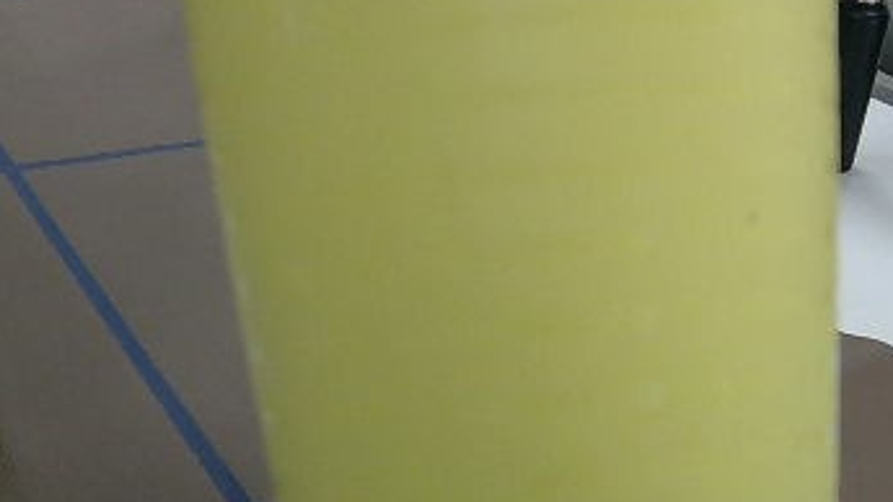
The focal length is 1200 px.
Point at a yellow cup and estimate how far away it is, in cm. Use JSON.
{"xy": [511, 21], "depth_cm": 11.9}
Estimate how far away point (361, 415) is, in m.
0.129
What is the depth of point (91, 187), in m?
0.819
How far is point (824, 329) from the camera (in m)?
0.141
